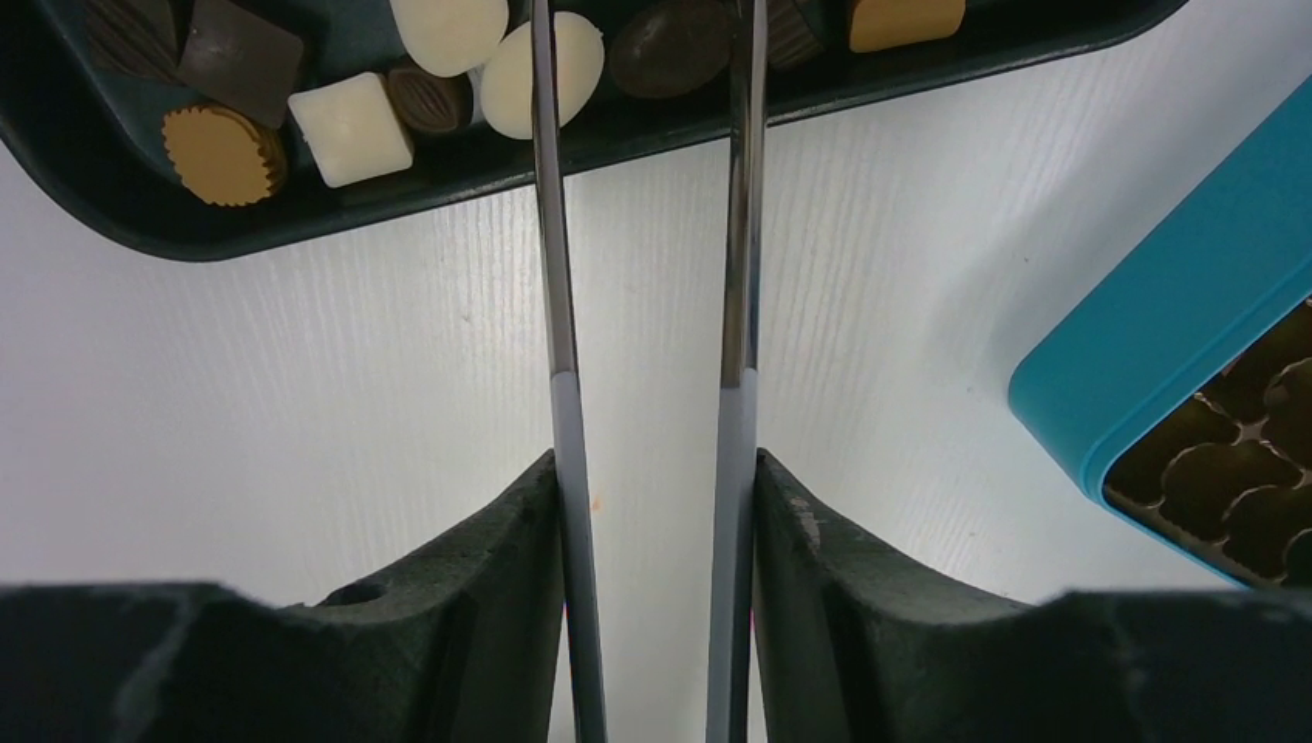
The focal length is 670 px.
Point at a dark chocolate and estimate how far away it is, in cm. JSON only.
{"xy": [430, 99], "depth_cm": 19.0}
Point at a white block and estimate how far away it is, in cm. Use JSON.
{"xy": [358, 138], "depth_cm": 19.2}
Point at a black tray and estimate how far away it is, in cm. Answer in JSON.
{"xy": [79, 115], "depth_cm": 19.3}
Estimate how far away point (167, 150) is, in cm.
20.5
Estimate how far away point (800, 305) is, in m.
0.251
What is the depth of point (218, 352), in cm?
24.5
